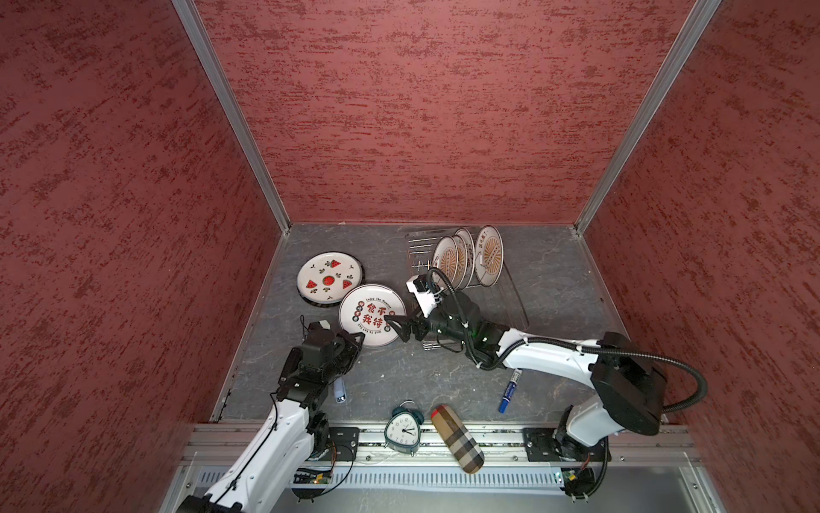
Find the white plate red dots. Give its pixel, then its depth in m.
(461, 232), 1.015 m
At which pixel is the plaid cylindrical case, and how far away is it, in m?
(471, 459), 0.705 m
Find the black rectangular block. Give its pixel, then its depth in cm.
(285, 380), 64.3 cm
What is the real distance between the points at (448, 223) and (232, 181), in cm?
77.1
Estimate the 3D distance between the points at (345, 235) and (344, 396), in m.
0.608
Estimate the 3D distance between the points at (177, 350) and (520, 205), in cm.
114.6
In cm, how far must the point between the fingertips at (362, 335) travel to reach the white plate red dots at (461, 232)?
44.7
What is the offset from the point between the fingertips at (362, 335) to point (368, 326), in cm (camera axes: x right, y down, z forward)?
1.3, -1.9, 2.2
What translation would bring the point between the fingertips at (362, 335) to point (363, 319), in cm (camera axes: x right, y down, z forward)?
-0.1, -3.7, 2.6
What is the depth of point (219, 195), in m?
0.868
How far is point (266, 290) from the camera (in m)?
1.086
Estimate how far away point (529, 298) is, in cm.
103.7
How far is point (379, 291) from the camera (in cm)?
94.7
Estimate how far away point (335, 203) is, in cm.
120.9
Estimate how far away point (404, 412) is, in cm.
76.5
